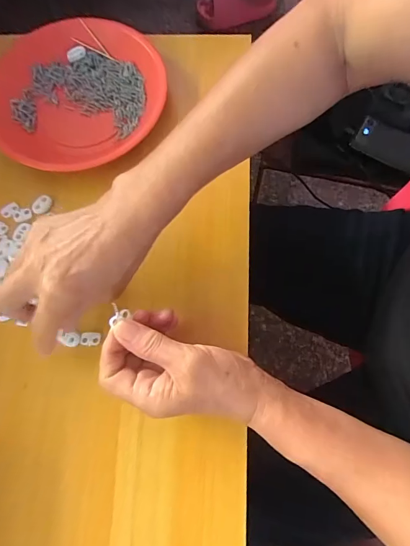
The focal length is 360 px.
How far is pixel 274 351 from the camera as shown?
0.850m

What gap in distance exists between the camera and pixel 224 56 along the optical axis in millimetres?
460

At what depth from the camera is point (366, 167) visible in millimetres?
587

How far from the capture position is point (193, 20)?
1183 millimetres

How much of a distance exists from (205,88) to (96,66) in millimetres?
140

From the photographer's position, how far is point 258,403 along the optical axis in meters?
0.271

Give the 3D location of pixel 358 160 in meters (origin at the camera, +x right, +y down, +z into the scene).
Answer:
(0.260, -0.188, 0.588)

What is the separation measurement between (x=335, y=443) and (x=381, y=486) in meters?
0.041

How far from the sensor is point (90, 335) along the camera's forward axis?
351 millimetres

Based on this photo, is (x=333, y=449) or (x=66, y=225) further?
(x=66, y=225)

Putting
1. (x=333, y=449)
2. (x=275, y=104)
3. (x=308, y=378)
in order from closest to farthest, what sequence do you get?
(x=333, y=449)
(x=275, y=104)
(x=308, y=378)

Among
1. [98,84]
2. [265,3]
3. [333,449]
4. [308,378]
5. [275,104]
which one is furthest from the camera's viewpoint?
[265,3]

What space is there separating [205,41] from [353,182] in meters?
0.321

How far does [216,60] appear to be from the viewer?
46.5cm

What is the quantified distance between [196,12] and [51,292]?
3.968 ft

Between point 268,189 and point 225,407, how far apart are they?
29.69 inches

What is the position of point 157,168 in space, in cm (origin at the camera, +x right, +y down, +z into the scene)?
(-3.5, -7.9, 27.8)

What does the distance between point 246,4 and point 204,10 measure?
130 millimetres

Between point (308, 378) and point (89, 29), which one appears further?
point (308, 378)

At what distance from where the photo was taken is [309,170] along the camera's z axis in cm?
59.7

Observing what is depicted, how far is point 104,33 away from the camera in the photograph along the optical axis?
1.411ft

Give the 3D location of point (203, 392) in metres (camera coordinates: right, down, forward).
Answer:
(0.000, 0.089, 0.263)
